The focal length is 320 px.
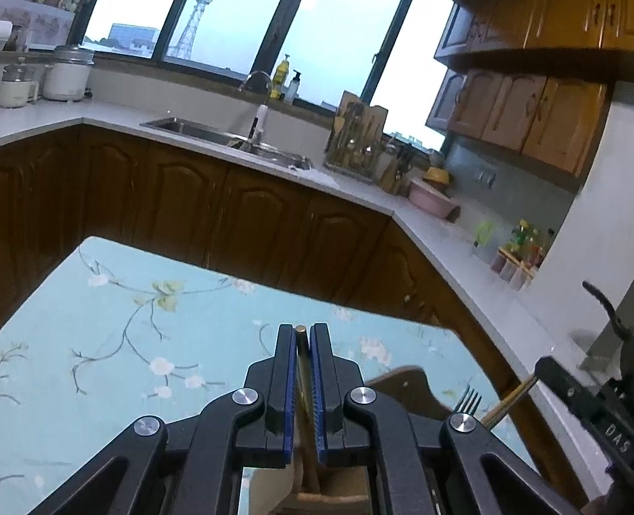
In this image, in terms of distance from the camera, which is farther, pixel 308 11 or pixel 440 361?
pixel 308 11

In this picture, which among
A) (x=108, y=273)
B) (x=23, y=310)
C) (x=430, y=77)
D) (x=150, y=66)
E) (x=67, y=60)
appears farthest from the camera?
(x=430, y=77)

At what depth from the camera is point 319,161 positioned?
2052 millimetres

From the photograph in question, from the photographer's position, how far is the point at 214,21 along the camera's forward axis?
5.770 feet

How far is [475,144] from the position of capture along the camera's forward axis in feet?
6.29

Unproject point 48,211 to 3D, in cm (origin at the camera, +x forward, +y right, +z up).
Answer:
(111.0, -121.2, 20.2)

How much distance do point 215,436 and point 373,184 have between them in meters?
2.08

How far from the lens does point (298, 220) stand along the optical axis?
58.29 inches

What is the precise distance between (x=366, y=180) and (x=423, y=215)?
18.91 inches

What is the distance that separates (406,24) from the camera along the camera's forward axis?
1961 mm

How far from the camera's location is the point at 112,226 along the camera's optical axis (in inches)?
53.23

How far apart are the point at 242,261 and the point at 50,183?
1002mm

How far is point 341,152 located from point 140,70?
1.42 meters

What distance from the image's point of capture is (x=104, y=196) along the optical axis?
1.29m

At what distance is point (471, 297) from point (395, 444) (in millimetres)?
860

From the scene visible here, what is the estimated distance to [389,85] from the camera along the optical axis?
7.083 ft

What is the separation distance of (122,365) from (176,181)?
1181mm

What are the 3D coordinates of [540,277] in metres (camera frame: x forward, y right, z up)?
(1.042, 0.855, -0.078)

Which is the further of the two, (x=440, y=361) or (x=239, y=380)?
(x=440, y=361)

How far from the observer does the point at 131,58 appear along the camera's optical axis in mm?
1616

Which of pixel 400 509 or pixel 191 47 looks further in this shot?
pixel 191 47

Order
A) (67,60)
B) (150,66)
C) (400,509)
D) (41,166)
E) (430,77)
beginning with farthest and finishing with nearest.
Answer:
1. (430,77)
2. (150,66)
3. (67,60)
4. (41,166)
5. (400,509)

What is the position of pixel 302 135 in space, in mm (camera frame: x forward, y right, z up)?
(1983, -88, 771)
